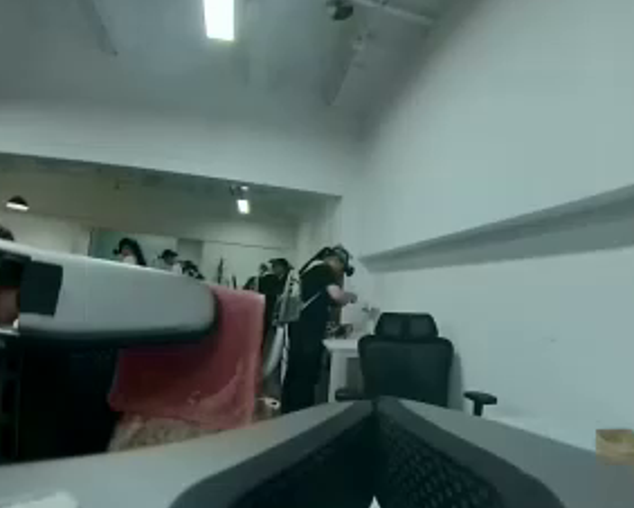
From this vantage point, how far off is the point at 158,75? ~3.38 m
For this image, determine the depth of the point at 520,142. ~1.23 m
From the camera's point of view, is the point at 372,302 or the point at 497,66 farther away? the point at 372,302
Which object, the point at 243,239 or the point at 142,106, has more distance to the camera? the point at 243,239
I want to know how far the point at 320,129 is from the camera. ~3.63 m
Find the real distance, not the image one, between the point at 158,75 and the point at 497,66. ~3.45 m
